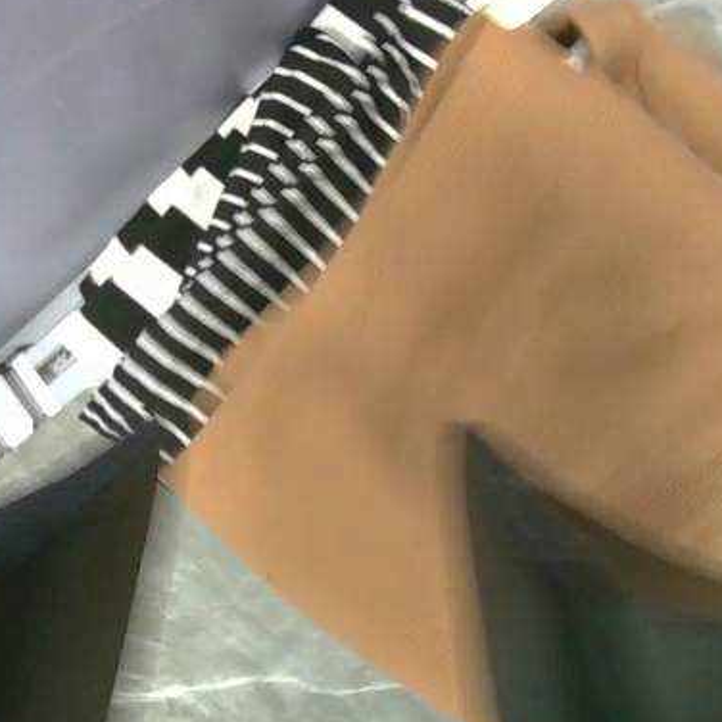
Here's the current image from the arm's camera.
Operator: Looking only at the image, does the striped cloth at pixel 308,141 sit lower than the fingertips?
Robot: No.
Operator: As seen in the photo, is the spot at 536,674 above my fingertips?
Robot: No.
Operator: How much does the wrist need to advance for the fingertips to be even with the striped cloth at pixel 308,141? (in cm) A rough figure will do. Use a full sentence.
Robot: In the pointing direction, the distance still to close between the jaws and the striped cloth at pixel 308,141 is 12 cm.
